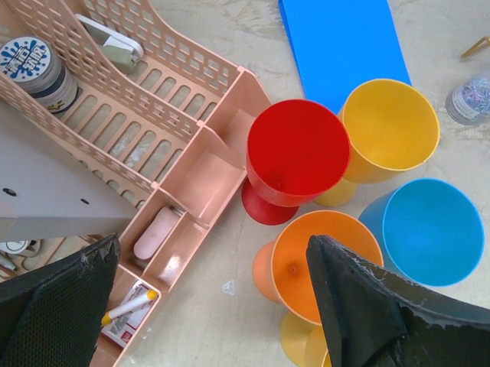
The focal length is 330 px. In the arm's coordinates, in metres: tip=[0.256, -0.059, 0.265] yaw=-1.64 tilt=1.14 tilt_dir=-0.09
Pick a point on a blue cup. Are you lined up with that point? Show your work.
Blue cup: at (423, 221)
Going straight down, the gripper lands at: (217, 272)
Error right in the image ~ 0.189 m
Error up in the image ~ 0.041 m
Image right, in the arm's axes = (cos(yaw), sin(yaw)) = (cos(-1.64), sin(-1.64)) = (-0.069, -0.998)
Image up, in the arm's axes = (-sin(yaw), cos(yaw)) = (0.998, -0.069)
Move = error right * image right + error up * image up = 0.189 * (-0.069, -0.998) + 0.041 * (0.998, -0.069) = (0.028, -0.191) m
Target = tip + move = (0.256, -0.059) + (0.028, -0.191) = (0.284, -0.250) m
Distance to move = sqrt(0.028**2 + (-0.191)**2) = 0.193 m
Lined up (within 0.02 m)? 0.193 >= 0.02, so no
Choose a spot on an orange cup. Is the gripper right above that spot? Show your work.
Orange cup: at (290, 260)
Going straight down, the gripper lands at: (217, 272)
Error right in the image ~ 0.074 m
Error up in the image ~ 0.010 m
Image right, in the arm's axes = (cos(yaw), sin(yaw)) = (cos(-1.64), sin(-1.64)) = (-0.069, -0.998)
Image up, in the arm's axes = (-sin(yaw), cos(yaw)) = (0.998, -0.069)
Move = error right * image right + error up * image up = 0.074 * (-0.069, -0.998) + 0.010 * (0.998, -0.069) = (0.005, -0.075) m
Target = tip + move = (0.256, -0.059) + (0.005, -0.075) = (0.261, -0.134) m
Distance to move = sqrt(0.005**2 + (-0.075)**2) = 0.075 m
Lined up (within 0.02 m)? 0.075 >= 0.02, so no
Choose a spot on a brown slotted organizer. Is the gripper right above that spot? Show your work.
Brown slotted organizer: at (152, 128)
Going straight down, the gripper lands at: (217, 272)
Error right in the image ~ -0.089 m
Error up in the image ~ 0.181 m
Image right, in the arm's axes = (cos(yaw), sin(yaw)) = (cos(-1.64), sin(-1.64)) = (-0.069, -0.998)
Image up, in the arm's axes = (-sin(yaw), cos(yaw)) = (0.998, -0.069)
Move = error right * image right + error up * image up = -0.089 * (-0.069, -0.998) + 0.181 * (0.998, -0.069) = (0.187, 0.076) m
Target = tip + move = (0.256, -0.059) + (0.187, 0.076) = (0.443, 0.017) m
Distance to move = sqrt(0.187**2 + 0.076**2) = 0.202 m
Lined up (within 0.02 m)? 0.202 >= 0.02, so no
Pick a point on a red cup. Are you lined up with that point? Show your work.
Red cup: at (298, 141)
Going straight down, the gripper lands at: (217, 272)
Error right in the image ~ 0.072 m
Error up in the image ~ 0.112 m
Image right, in the arm's axes = (cos(yaw), sin(yaw)) = (cos(-1.64), sin(-1.64)) = (-0.069, -0.998)
Image up, in the arm's axes = (-sin(yaw), cos(yaw)) = (0.998, -0.069)
Move = error right * image right + error up * image up = 0.072 * (-0.069, -0.998) + 0.112 * (0.998, -0.069) = (0.107, -0.080) m
Target = tip + move = (0.256, -0.059) + (0.107, -0.080) = (0.363, -0.139) m
Distance to move = sqrt(0.107**2 + (-0.080)**2) = 0.134 m
Lined up (within 0.02 m)? 0.134 >= 0.02, so no
